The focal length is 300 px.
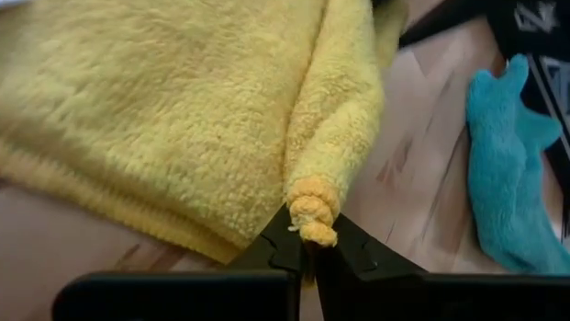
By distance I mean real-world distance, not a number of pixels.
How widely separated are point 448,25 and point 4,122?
16.9cm

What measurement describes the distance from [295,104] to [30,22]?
8.2cm

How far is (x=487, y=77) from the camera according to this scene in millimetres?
207

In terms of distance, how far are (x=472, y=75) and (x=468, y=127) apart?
0.040m

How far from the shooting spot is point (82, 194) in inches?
2.91

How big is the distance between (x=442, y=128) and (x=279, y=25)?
11.2 cm

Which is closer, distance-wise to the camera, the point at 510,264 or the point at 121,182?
the point at 121,182

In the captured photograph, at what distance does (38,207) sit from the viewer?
0.224 feet

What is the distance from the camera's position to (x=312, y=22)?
0.130m

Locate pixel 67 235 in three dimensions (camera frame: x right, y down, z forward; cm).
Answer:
(-5.2, 1.8, 7.1)

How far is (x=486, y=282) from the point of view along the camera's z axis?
0.116ft

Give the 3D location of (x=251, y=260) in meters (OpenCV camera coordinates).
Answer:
(-0.007, 0.021, 0.062)

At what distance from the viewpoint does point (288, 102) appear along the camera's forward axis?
11.6 centimetres

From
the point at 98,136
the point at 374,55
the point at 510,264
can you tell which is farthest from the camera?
the point at 510,264

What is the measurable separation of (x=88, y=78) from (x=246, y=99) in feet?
0.155

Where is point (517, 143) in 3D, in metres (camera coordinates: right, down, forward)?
(0.151, -0.011, 0.192)

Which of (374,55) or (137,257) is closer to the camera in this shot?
(137,257)

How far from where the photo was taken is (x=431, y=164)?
0.157 metres

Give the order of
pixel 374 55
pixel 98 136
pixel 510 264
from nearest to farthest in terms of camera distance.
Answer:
pixel 98 136, pixel 374 55, pixel 510 264

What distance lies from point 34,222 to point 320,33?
4.71 inches

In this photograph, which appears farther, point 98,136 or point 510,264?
point 510,264

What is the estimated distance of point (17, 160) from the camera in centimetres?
6.8

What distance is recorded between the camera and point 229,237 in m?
0.092
